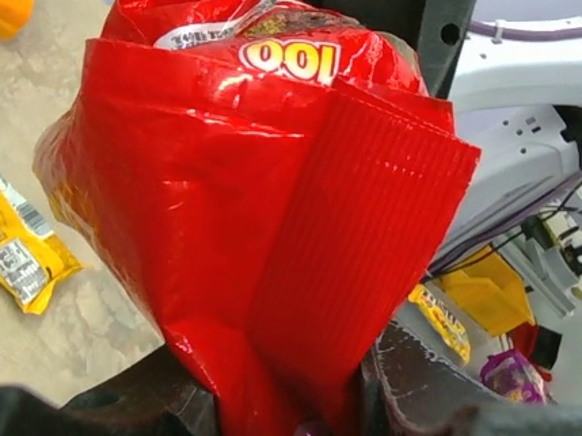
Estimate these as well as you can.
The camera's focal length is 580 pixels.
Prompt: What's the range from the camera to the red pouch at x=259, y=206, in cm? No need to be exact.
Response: About 9 cm.

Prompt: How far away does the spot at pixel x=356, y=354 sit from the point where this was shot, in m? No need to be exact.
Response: It's about 0.09 m away.

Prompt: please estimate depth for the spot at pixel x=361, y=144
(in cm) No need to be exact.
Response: Around 8 cm.

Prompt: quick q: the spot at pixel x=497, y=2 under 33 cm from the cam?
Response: nope

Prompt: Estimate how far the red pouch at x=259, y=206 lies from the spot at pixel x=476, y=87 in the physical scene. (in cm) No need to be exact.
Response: My estimate is 35 cm.

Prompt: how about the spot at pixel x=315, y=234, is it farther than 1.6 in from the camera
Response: yep

